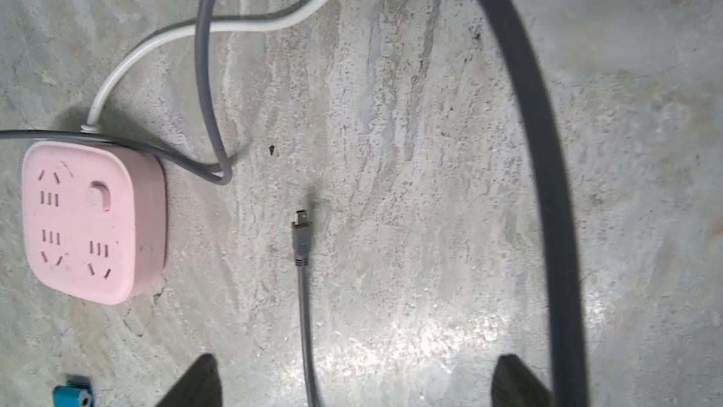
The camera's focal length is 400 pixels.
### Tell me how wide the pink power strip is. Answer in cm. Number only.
10.4

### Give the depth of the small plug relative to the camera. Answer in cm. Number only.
24.9

